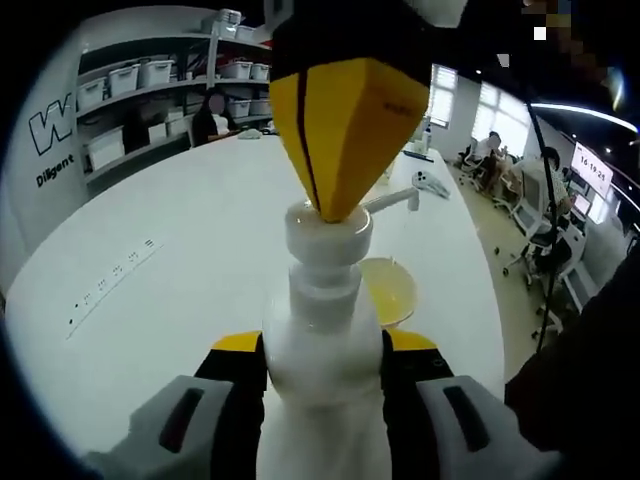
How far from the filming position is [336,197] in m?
0.06

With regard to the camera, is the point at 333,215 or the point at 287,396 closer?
the point at 333,215

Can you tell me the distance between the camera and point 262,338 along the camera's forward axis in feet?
0.32

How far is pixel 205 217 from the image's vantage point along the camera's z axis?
381mm

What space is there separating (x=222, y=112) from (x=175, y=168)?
1597 millimetres

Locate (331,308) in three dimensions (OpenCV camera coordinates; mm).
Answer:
(2, 27, 81)

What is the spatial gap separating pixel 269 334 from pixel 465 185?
16.385ft

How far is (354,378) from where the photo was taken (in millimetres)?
87

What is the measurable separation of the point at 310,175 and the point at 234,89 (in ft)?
11.31

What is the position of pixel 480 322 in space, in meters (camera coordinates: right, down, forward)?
(0.233, 0.123, 0.237)

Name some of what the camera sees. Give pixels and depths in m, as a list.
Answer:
- large white table (160,270): 0.256 m
- yellowish cup (393,290): 0.189 m
- white pump bottle (322,350): 0.083 m

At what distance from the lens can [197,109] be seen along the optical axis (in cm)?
201.7

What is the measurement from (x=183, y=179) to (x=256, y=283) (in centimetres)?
50.5

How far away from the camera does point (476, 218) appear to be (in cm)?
259.6

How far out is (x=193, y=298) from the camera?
233mm

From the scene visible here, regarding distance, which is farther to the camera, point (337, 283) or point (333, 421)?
point (333, 421)

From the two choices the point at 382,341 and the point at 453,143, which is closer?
the point at 382,341

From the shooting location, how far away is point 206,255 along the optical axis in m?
0.30
